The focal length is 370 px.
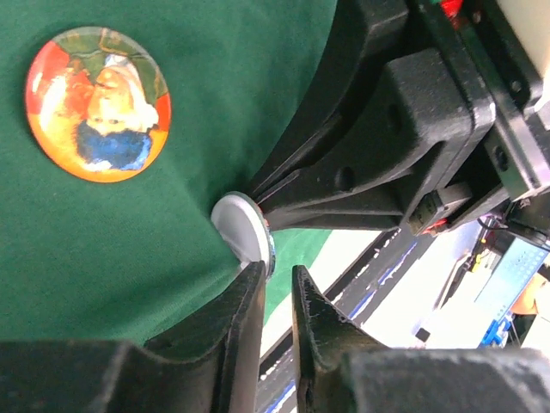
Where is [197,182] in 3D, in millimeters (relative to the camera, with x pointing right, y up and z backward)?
(-32, 10, -157)

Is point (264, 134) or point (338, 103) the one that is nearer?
point (338, 103)

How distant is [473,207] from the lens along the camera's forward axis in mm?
126

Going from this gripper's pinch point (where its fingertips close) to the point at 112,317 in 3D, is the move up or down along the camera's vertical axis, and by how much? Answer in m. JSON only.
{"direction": "down", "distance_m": 0.019}

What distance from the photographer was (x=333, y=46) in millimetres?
112

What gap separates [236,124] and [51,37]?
7.4cm

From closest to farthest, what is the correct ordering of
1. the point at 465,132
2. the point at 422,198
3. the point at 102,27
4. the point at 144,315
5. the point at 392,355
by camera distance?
the point at 392,355 < the point at 465,132 < the point at 102,27 < the point at 422,198 < the point at 144,315

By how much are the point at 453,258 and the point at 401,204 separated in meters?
0.740

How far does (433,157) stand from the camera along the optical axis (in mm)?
98

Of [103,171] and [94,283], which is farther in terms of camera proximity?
[94,283]

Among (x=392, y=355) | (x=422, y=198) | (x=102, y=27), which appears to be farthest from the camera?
(x=422, y=198)

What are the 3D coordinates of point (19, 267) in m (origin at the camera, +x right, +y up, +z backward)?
(-0.078, -0.019, -0.118)

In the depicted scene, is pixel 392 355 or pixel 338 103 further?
pixel 338 103

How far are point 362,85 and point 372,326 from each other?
0.436m

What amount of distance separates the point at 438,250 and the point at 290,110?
524 mm

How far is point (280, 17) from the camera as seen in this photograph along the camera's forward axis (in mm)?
151

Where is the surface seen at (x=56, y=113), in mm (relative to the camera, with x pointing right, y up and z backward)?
(-59, 25, -104)

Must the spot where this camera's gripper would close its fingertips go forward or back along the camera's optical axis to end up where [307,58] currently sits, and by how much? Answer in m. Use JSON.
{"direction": "forward", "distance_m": 0.024}

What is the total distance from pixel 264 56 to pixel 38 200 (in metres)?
0.098

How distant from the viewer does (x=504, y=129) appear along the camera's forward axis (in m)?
0.083

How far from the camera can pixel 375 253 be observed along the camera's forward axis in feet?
1.275

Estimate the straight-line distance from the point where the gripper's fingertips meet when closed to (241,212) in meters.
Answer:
0.028

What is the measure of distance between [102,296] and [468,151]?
0.136m

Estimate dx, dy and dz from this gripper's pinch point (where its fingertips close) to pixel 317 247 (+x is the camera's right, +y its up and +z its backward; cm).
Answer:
(2.8, -0.3, -10.5)

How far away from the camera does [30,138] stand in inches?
4.12

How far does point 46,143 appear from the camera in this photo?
0.342 feet

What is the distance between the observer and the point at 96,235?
133mm
